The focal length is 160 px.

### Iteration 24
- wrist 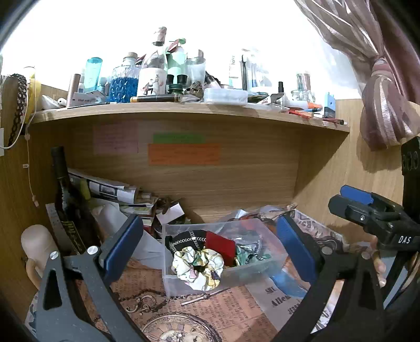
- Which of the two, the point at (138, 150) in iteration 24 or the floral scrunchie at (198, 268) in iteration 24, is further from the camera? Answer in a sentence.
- Between the point at (138, 150) in iteration 24 and the floral scrunchie at (198, 268) in iteration 24, the greater distance from the camera belongs to the point at (138, 150) in iteration 24.

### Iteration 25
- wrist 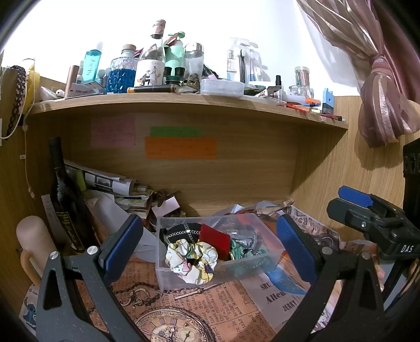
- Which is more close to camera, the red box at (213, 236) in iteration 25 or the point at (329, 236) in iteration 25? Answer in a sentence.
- Of the red box at (213, 236) in iteration 25 and the point at (329, 236) in iteration 25, the lower depth value goes to the red box at (213, 236) in iteration 25.
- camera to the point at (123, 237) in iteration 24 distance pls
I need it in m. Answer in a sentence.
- Relative to the camera, the point at (123, 237) in iteration 24 sits at a depth of 0.078 m.
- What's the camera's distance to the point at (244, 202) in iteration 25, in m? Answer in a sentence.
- The point at (244, 202) in iteration 25 sits 0.547 m from the camera.
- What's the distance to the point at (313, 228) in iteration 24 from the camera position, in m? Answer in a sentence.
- Along the camera's viewing axis, the point at (313, 228) in iteration 24 is 0.452 m out.
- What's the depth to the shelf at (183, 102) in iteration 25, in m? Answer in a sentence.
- Looking through the camera, the shelf at (183, 102) in iteration 25 is about 0.220 m away.
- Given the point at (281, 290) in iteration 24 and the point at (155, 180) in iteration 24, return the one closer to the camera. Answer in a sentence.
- Looking at the point at (281, 290) in iteration 24 and the point at (155, 180) in iteration 24, what sits nearer the lens is the point at (281, 290) in iteration 24.
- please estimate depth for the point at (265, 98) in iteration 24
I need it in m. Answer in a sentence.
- The scene depth at the point at (265, 98) in iteration 24 is 0.257 m.
